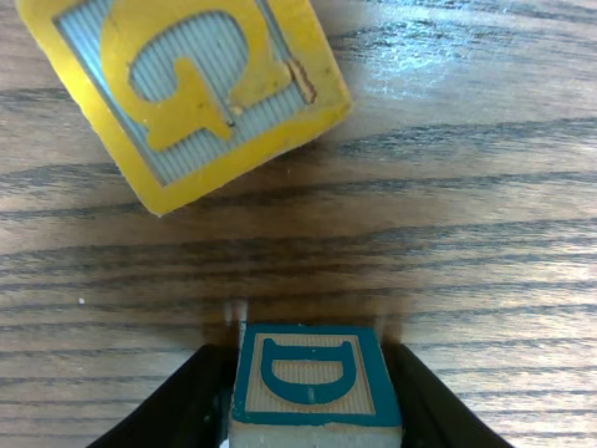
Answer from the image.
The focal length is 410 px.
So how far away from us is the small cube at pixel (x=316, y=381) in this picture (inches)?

Its depth is about 3.0 in.

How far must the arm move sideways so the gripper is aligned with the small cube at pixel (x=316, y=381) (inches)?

Best guess: 0.2 in to the right.

